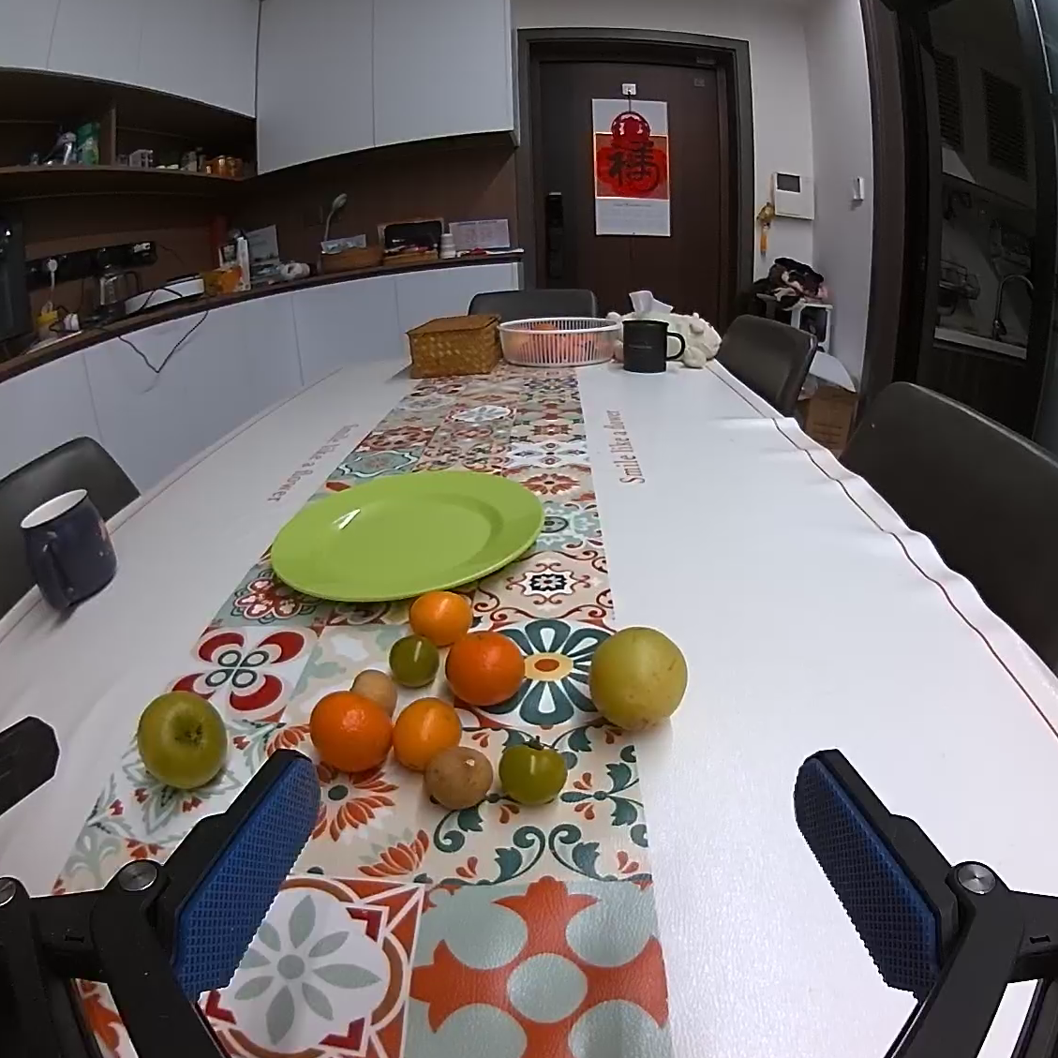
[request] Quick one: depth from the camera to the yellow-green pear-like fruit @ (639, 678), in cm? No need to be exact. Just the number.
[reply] 26
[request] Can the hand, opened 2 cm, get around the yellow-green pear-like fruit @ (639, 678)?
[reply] No
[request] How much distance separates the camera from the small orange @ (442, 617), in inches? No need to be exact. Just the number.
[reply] 13
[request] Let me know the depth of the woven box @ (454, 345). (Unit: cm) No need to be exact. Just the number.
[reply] 103
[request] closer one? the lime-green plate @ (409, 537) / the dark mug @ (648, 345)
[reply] lime-green plate
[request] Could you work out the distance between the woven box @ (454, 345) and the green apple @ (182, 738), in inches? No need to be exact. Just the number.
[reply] 38
